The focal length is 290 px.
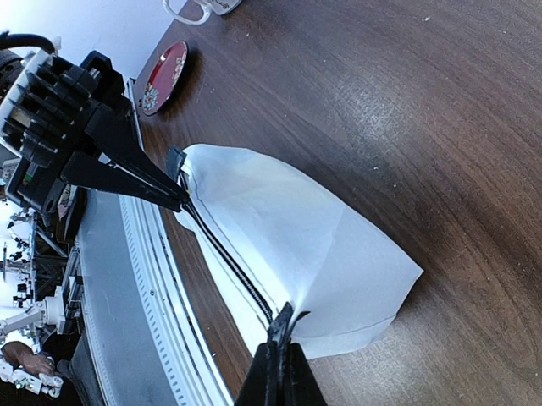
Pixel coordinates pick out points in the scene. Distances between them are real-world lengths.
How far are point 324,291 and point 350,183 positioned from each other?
0.140m

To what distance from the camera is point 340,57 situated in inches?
10.10

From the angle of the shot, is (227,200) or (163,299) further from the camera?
(163,299)

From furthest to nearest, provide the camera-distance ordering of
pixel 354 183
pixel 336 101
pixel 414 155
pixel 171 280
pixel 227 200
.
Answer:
pixel 171 280, pixel 336 101, pixel 354 183, pixel 414 155, pixel 227 200

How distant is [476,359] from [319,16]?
0.361 m

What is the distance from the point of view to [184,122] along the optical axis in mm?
426

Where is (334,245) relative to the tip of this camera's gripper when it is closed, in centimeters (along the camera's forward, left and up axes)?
(3.1, -2.4, 3.5)

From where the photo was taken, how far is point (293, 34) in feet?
0.998

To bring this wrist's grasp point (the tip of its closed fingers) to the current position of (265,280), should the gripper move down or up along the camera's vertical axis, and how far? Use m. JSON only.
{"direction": "up", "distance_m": 0.023}

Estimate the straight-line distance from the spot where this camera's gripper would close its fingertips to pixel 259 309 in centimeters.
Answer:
2.1

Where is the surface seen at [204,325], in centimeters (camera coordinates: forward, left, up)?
(32.1, 8.6, -15.1)

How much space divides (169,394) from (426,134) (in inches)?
18.46

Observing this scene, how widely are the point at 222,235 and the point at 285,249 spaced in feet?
0.118

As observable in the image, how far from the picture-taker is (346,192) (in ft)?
0.762

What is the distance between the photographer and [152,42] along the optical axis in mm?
660

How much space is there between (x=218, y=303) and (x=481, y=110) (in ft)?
1.041

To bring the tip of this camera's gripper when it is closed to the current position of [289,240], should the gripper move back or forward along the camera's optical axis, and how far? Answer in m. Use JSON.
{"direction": "forward", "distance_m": 0.030}

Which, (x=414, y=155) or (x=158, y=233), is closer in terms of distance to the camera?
(x=414, y=155)

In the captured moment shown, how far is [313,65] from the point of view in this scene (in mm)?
276

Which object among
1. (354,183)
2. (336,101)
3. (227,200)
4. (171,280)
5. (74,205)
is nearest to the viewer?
(227,200)

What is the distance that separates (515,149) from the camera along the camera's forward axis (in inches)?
5.84

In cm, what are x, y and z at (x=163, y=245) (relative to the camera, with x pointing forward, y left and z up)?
(41.1, 17.0, -6.8)

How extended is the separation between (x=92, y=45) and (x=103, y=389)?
914mm

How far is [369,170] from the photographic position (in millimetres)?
222

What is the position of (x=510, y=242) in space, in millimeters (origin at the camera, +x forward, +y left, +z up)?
(144, -155, -27)

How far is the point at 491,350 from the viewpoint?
0.449 ft

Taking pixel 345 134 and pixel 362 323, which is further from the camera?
pixel 345 134
